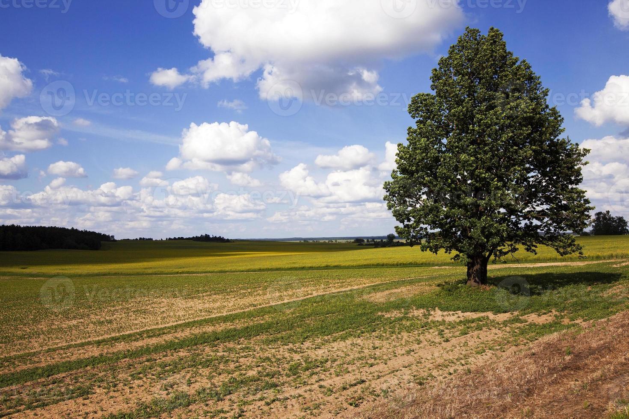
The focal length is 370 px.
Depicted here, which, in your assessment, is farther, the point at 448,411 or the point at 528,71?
the point at 528,71

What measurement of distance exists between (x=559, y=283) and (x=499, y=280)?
13.4 ft

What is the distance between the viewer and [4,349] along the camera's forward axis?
22453 mm

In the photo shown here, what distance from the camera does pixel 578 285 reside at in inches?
1059

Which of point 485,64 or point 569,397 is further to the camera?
point 485,64

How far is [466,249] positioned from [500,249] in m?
2.26

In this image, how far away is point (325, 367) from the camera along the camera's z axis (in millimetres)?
15742

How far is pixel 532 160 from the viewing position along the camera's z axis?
25.8 meters

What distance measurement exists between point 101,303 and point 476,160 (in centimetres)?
3654

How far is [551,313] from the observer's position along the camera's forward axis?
21156 mm

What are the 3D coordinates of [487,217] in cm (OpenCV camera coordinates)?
(1103, 53, 2386)

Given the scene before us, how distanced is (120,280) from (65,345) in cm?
3855

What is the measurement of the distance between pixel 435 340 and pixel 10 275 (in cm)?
8079

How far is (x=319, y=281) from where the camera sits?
4428cm

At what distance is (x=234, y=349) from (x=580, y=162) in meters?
25.6

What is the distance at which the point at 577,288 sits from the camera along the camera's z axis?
26.1 meters

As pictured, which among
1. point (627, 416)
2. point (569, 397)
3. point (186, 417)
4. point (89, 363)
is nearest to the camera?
point (627, 416)

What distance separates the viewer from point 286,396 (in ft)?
43.4

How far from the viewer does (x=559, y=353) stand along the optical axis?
1348 cm

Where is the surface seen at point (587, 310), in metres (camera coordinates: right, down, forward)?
(14.98, 5.55, 20.47)

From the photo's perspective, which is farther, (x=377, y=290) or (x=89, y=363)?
(x=377, y=290)

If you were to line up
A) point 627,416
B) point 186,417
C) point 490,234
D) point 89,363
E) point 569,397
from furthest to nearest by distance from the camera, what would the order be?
point 490,234
point 89,363
point 186,417
point 569,397
point 627,416

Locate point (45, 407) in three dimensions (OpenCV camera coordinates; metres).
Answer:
(-9.89, 7.29, 13.73)
